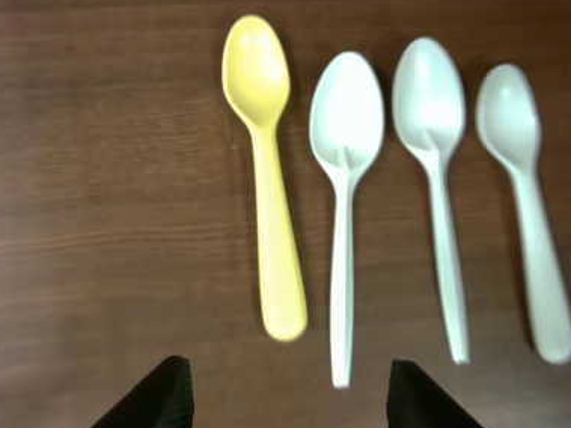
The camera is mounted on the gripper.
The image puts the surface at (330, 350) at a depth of 254 millimeters.
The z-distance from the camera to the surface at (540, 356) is 267 millimeters.
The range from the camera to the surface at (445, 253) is 258 millimeters.
